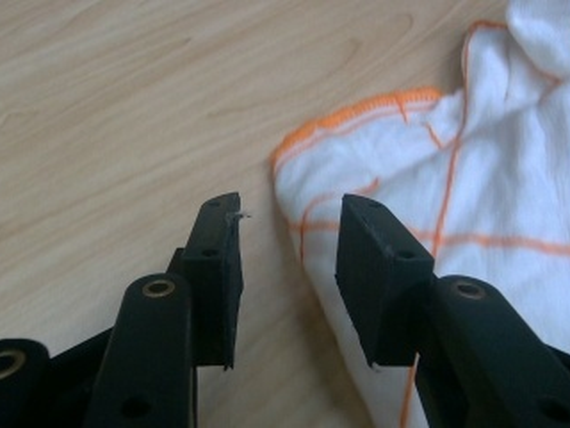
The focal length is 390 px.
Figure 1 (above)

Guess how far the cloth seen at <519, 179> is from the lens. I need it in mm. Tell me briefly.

Depth: 164 mm.

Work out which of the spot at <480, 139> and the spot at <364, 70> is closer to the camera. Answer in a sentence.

That would be the spot at <480, 139>.

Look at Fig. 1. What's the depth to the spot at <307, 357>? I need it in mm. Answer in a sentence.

I'd say 136 mm.

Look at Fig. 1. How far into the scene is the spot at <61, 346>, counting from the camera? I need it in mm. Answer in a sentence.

I'd say 132 mm.

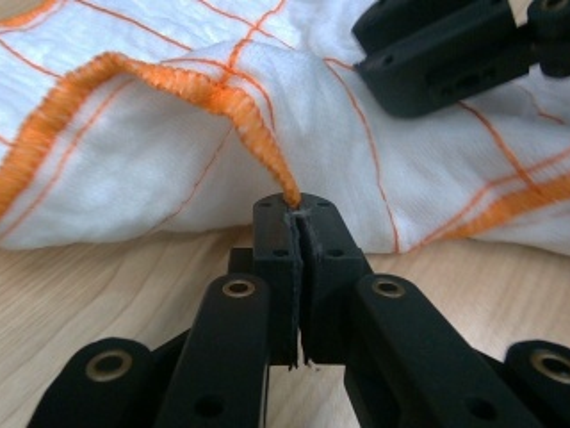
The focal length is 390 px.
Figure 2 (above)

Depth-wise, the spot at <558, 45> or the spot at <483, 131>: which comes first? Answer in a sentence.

It looks like the spot at <558, 45> is nearer.

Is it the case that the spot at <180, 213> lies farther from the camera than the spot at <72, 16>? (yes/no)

no

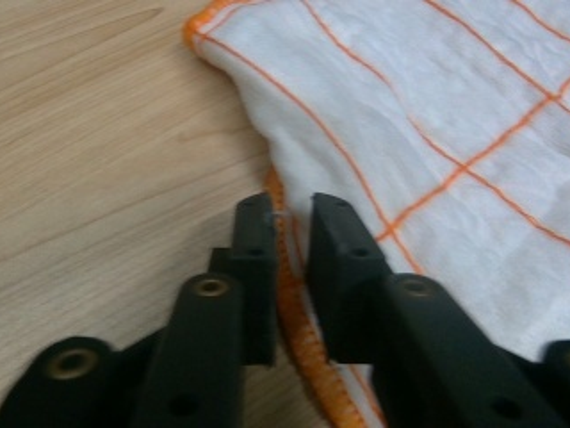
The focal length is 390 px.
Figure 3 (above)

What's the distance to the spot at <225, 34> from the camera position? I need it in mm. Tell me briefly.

130 mm or so.

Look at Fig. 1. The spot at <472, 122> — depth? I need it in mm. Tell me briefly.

Close to 187 mm.

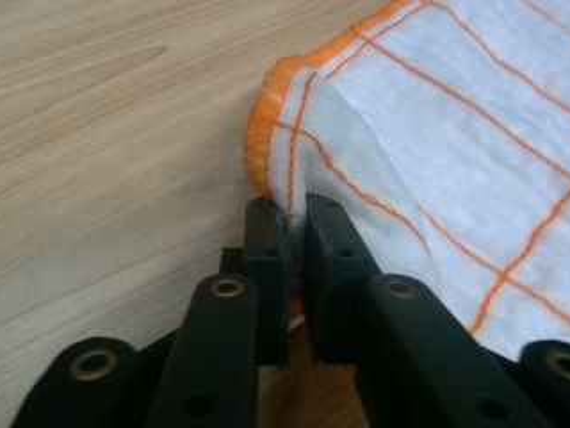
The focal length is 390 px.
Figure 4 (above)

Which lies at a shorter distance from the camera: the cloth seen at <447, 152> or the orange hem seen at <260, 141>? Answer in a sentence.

The orange hem is nearer the lens.

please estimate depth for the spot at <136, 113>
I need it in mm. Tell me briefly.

Close to 128 mm.

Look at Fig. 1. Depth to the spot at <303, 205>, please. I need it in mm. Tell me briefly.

About 149 mm.

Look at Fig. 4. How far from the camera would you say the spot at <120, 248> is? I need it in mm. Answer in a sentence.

It's about 106 mm away.

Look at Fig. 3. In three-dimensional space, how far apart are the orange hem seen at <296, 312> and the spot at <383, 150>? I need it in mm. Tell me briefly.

About 56 mm, straight-line.

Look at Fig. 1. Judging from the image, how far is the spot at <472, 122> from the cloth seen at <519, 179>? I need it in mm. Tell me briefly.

Somewhere around 38 mm.

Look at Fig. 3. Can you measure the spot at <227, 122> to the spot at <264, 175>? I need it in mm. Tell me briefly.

About 28 mm.

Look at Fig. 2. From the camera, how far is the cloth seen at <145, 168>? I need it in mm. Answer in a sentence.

It's 106 mm away.

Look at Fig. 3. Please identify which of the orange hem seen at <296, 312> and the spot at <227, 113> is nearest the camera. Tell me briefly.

Closer: the orange hem seen at <296, 312>

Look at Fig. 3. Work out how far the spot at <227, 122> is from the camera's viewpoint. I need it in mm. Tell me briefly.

Approximately 130 mm.

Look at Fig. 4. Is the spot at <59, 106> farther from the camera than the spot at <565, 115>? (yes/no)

no

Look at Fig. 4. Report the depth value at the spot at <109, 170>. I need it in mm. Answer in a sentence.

The camera is 116 mm from the spot at <109, 170>.

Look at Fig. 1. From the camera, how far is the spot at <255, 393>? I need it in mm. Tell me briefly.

129 mm from the camera.

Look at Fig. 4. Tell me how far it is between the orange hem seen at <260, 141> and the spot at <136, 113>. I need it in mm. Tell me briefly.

54 mm

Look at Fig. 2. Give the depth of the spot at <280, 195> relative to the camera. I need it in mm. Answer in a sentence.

It's about 100 mm away.

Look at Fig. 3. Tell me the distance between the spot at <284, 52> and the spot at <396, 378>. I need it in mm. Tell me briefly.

Best guess: 103 mm.

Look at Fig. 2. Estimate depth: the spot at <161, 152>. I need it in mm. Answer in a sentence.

It's about 104 mm away.

